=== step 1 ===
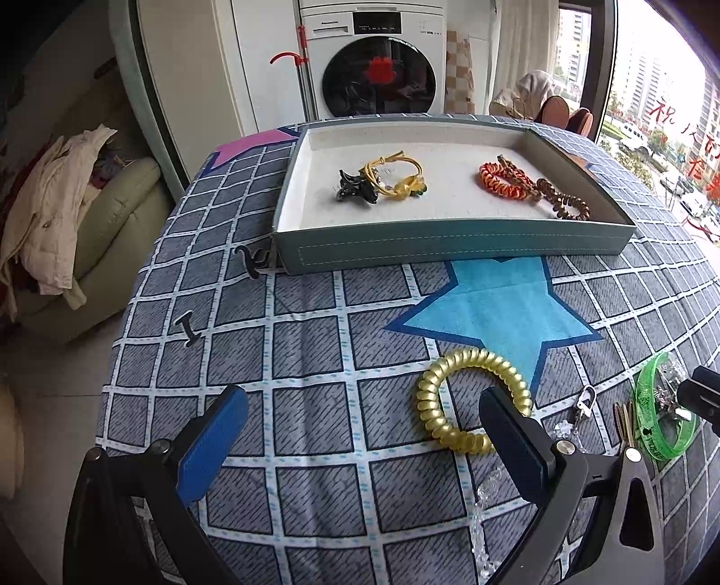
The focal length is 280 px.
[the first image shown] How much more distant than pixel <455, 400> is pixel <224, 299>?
4.7 centimeters

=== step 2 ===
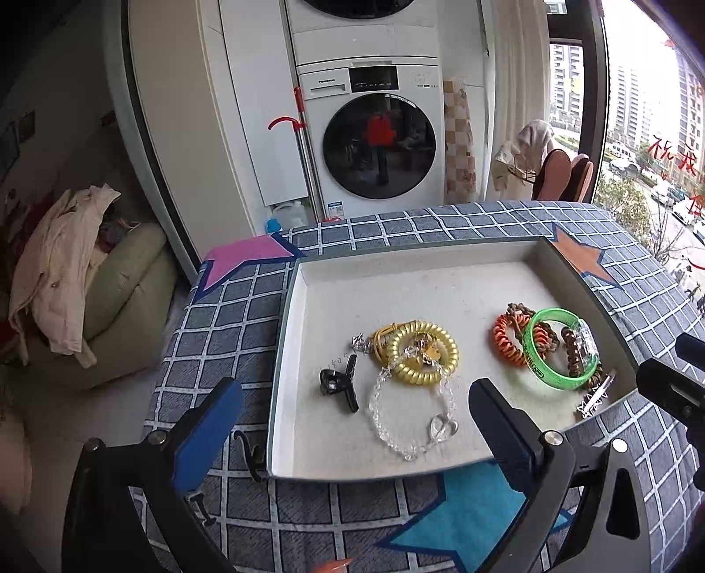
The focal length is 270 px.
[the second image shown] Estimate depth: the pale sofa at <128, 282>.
59.4 centimeters

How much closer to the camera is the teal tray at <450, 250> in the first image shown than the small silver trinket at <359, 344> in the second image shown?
6.3 centimeters

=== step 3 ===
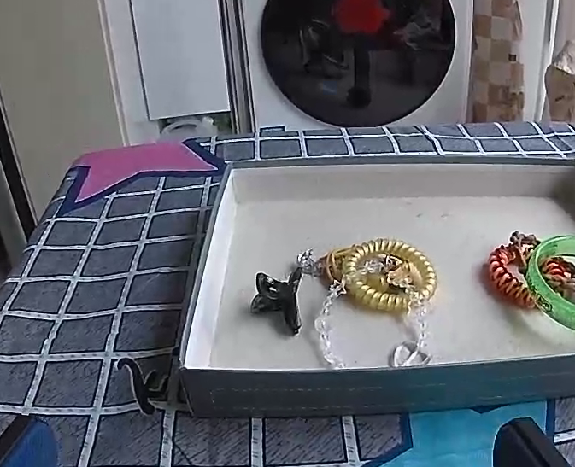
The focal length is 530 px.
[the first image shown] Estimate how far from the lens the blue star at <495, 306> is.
15.0 centimeters

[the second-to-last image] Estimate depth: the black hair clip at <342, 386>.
18.8 centimeters

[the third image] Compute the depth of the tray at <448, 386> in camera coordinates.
22.7 centimeters

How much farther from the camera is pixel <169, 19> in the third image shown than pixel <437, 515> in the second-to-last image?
108.7 centimeters

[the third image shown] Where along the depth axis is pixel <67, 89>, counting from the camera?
97.6 centimeters

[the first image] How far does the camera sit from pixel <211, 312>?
16.3 centimeters

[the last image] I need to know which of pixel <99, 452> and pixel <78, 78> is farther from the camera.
Pixel <78, 78>

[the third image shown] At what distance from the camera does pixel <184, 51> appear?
126.2 centimeters

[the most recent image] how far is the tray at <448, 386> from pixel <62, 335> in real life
22.6 centimeters

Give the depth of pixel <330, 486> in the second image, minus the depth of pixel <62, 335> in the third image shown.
-15.0 centimeters

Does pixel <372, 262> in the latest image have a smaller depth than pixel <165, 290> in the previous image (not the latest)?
Yes

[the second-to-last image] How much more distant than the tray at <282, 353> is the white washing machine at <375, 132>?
77.4 centimeters

